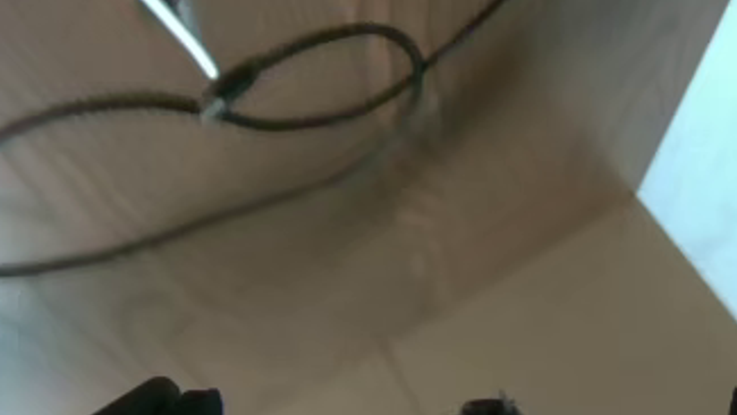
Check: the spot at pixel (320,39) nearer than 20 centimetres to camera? no
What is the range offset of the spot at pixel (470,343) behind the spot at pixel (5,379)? approx. 42.3 centimetres
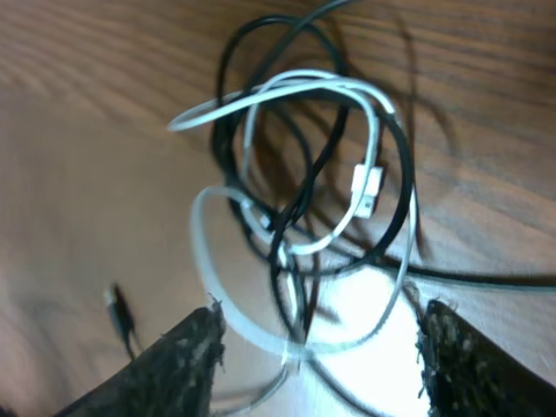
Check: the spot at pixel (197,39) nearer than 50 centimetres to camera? yes
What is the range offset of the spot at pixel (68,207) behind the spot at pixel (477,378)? approx. 27.6 centimetres
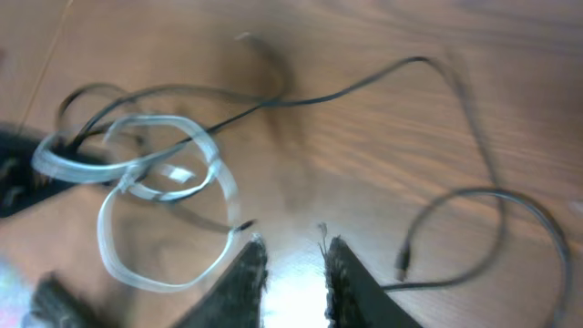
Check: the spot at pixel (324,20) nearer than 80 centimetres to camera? yes
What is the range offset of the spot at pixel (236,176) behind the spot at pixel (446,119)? approx. 11.2 centimetres
